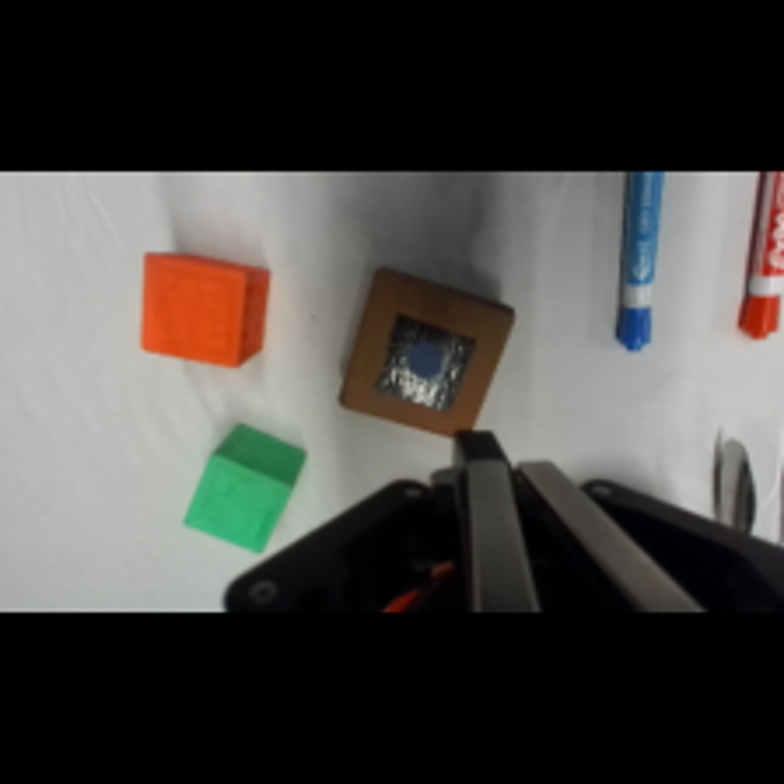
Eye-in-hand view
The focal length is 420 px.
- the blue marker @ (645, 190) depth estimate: 10.2in
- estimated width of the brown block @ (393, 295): 3.5in
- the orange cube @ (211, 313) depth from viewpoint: 9.6in
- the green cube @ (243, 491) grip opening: 2.1in
